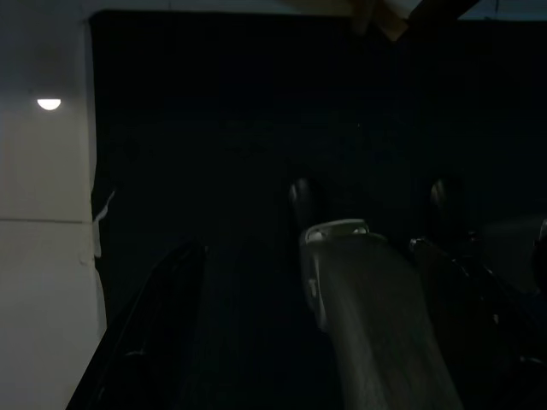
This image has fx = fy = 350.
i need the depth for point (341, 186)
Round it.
That's 63 cm.

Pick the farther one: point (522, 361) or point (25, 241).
Point (25, 241) is deeper.

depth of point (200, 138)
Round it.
Maybe 61 cm.

